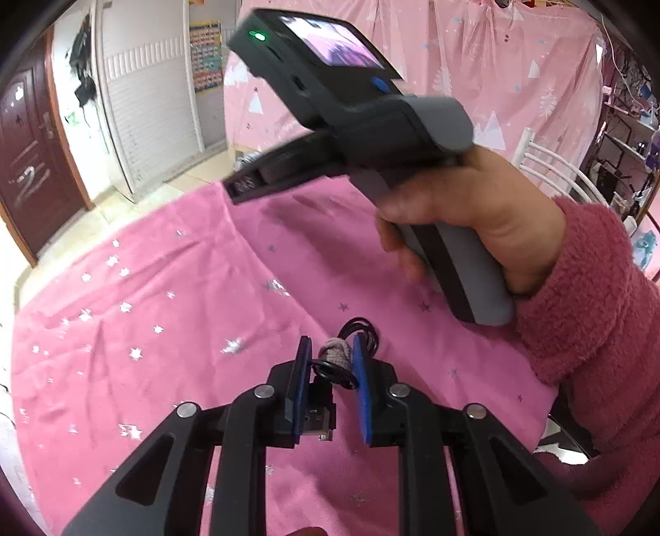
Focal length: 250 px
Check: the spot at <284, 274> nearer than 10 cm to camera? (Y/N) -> N.
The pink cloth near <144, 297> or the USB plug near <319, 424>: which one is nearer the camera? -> The USB plug is the nearer one.
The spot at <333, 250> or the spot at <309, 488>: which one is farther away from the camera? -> The spot at <333, 250> is further.
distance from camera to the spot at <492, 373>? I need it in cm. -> It's roughly 13.5 cm from the lens.
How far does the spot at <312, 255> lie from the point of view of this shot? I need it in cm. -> 19.4 cm from the camera.
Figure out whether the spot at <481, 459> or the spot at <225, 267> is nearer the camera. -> The spot at <481, 459> is closer.
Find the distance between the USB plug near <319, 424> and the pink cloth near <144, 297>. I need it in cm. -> Around 16.3 cm, point to point.
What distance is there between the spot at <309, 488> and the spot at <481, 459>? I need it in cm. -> Roughly 8.9 cm in a straight line.
